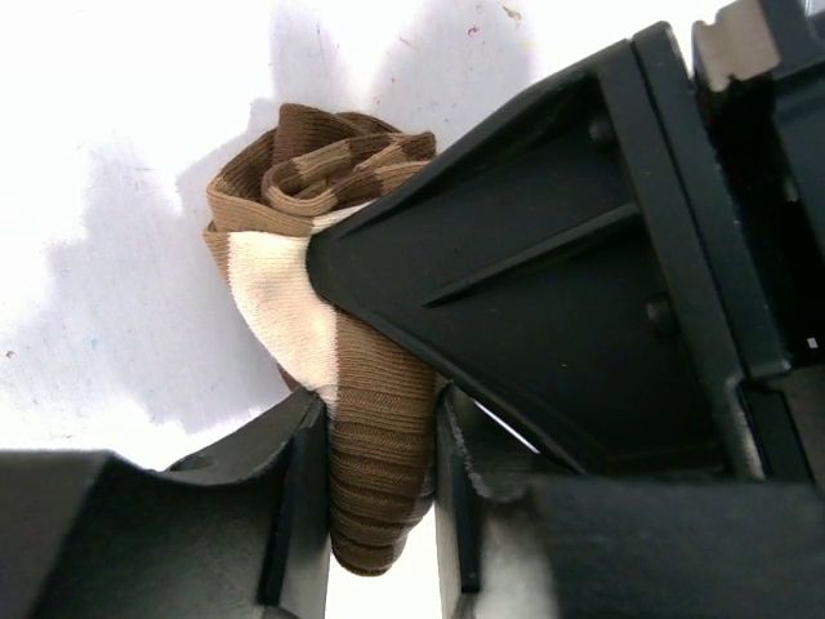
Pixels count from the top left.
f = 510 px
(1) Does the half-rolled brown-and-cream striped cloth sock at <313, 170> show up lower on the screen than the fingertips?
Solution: no
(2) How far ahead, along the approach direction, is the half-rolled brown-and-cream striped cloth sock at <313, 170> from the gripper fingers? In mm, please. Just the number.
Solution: 18
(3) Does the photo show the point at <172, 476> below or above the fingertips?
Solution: below
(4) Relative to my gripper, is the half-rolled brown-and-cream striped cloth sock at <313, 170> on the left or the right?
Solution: left
